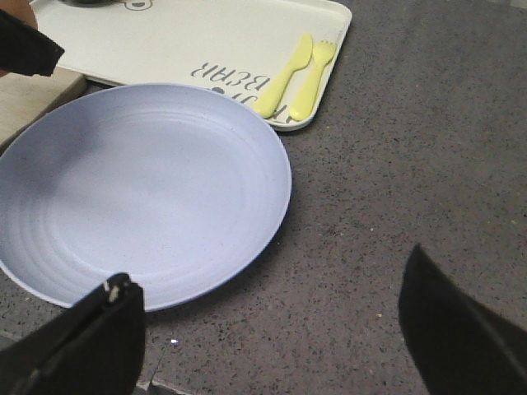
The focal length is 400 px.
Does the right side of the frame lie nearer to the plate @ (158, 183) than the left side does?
no
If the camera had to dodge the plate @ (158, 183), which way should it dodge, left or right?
right
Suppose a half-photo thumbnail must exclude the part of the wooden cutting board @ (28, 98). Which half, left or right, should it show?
right
